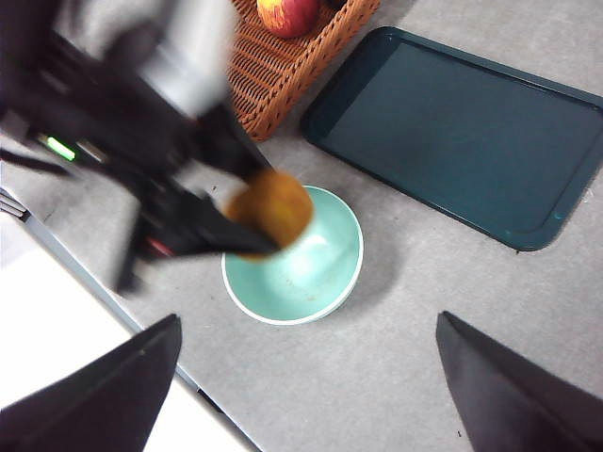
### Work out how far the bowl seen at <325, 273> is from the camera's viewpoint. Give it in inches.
15.3 in from the camera.

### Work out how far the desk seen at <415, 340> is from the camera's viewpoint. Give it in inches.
13.6 in from the camera.

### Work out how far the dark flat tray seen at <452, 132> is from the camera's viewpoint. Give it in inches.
16.1 in from the camera.

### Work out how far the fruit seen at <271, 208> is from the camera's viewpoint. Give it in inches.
10.6 in from the camera.

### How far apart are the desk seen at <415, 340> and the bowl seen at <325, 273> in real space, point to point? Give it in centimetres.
The distance is about 9.6 cm.

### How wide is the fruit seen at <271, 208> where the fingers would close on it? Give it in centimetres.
Looks like 4.9 cm.

